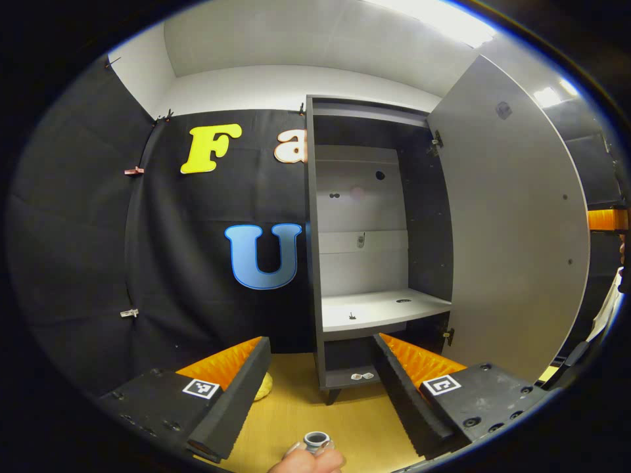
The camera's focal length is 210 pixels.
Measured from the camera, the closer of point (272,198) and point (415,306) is point (415,306).
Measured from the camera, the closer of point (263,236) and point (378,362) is point (378,362).
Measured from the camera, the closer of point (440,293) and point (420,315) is point (420,315).
